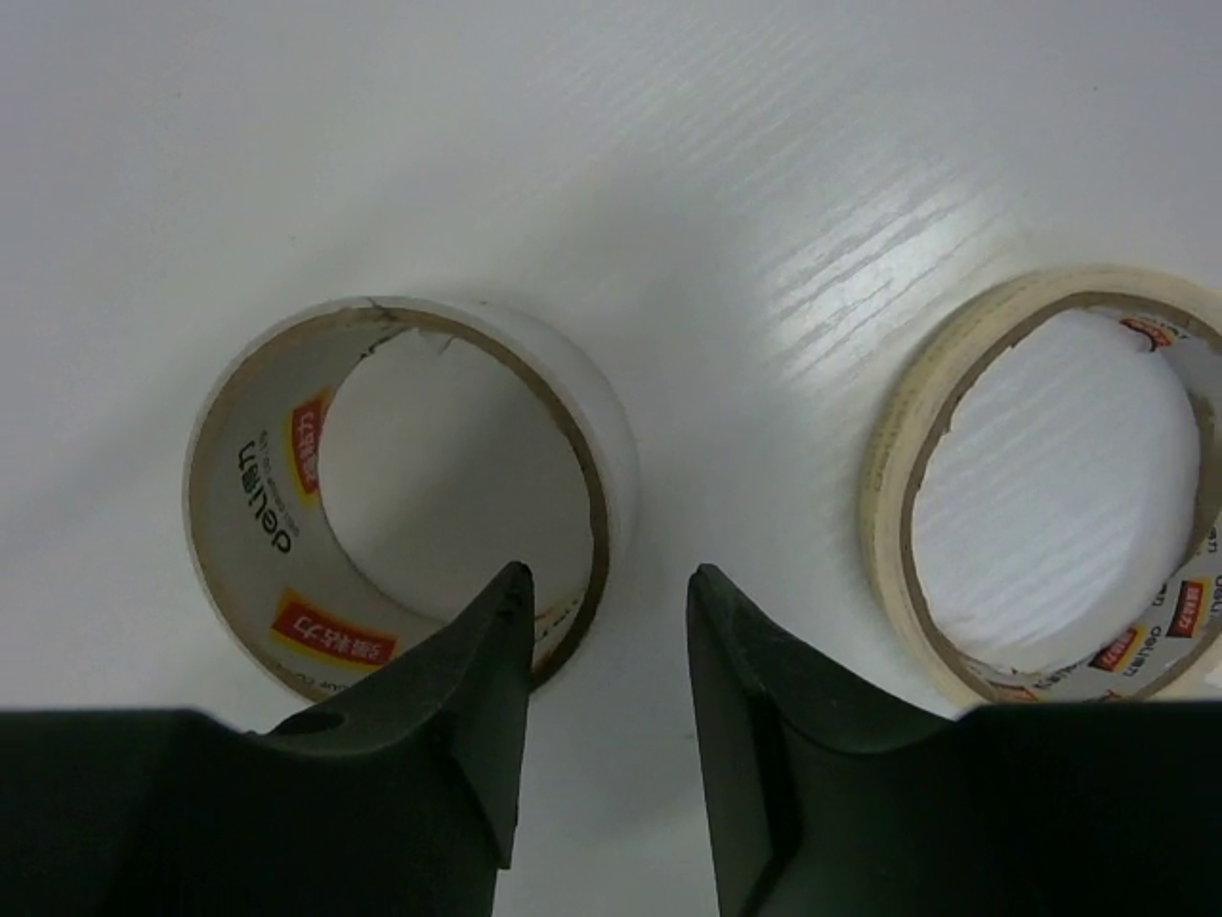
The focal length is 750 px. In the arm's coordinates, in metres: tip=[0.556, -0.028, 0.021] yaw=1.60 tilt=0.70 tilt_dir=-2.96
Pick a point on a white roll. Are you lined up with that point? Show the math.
White roll: at (277, 574)
Where the gripper would land if lowered straight down: (629, 541)
Offset right in the image ≈ -0.076 m
Offset up in the image ≈ -0.003 m
Image right, in the arm's axes = (cos(yaw), sin(yaw)) = (cos(1.60), sin(1.60)) = (-0.029, 1.000)
Image up, in the arm's axes = (-sin(yaw), cos(yaw)) = (-1.000, -0.029)
Move = offset right * image right + offset up * image up = -0.076 * (-0.029, 1.000) + (-0.003) * (-1.000, -0.029) = (0.005, -0.076) m
Target = tip + move = (0.556, -0.028) + (0.005, -0.076) = (0.561, -0.104) m
Distance to move = sqrt(0.005^2 + (-0.076)^2) = 0.076 m
Lined up (within 0.02 m)? 0.076 >= 0.02, so no
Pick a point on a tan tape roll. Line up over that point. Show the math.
Tan tape roll: at (1169, 648)
Where the gripper would land if lowered straight down: (629, 541)
Offset right in the image ≈ 0.119 m
Offset up in the image ≈ -0.019 m
Image right, in the arm's axes = (cos(yaw), sin(yaw)) = (cos(1.60), sin(1.60)) = (-0.029, 1.000)
Image up, in the arm's axes = (-sin(yaw), cos(yaw)) = (-1.000, -0.029)
Move = offset right * image right + offset up * image up = 0.119 * (-0.029, 1.000) + (-0.019) * (-1.000, -0.029) = (0.016, 0.120) m
Target = tip + move = (0.556, -0.028) + (0.016, 0.120) = (0.572, 0.092) m
Distance to move = sqrt(0.016^2 + 0.120^2) = 0.121 m
Lined up before moving (within 0.02 m)? 0.121 >= 0.02, so no
